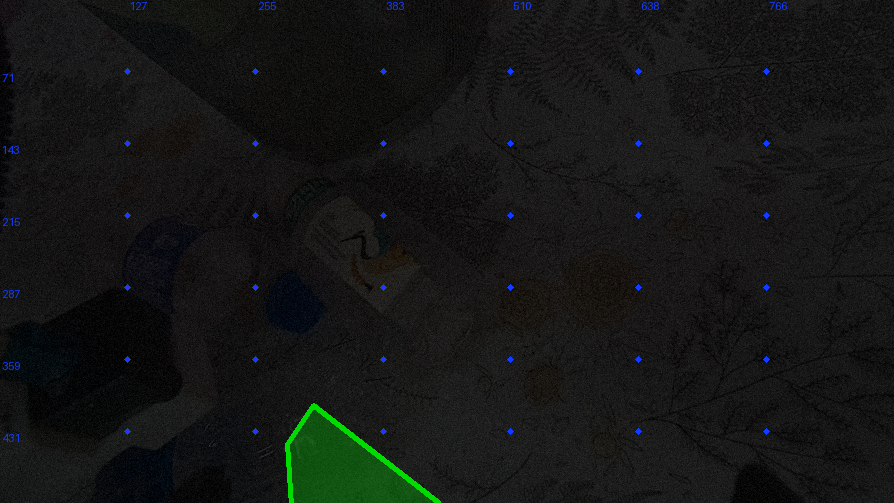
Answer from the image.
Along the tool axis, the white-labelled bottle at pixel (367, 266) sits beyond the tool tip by 0.14 meters.
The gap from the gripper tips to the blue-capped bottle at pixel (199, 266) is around 0.25 meters.
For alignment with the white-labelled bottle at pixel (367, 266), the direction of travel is left.
